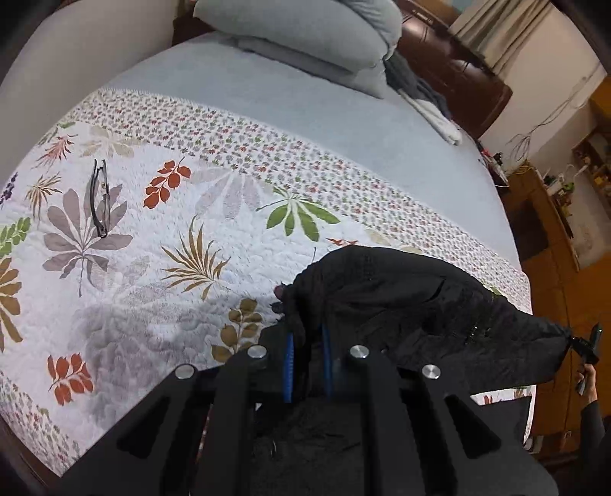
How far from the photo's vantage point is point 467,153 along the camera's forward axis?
102.4cm

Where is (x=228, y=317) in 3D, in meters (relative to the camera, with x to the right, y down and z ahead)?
(-0.096, 0.081, 0.269)

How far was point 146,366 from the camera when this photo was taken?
19.3cm

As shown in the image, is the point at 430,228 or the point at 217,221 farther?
the point at 430,228

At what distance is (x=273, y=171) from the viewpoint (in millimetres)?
405

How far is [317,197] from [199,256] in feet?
0.78

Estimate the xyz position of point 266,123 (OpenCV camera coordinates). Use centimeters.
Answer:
(-8.9, -27.8, 45.6)

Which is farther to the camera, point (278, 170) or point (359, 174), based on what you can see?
point (359, 174)

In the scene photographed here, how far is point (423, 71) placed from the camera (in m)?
1.07

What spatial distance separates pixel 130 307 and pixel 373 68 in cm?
99.5

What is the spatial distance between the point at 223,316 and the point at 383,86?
3.232ft

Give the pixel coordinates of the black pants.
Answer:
[412,305]

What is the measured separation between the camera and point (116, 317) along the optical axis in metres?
0.20

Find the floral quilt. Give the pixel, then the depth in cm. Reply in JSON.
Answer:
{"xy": [160, 236], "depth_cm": 27.1}

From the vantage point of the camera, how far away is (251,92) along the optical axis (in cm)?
49.1

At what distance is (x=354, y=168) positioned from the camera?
508 mm

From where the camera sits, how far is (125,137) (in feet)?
0.97

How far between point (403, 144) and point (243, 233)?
2.059ft

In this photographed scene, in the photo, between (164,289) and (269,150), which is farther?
(269,150)
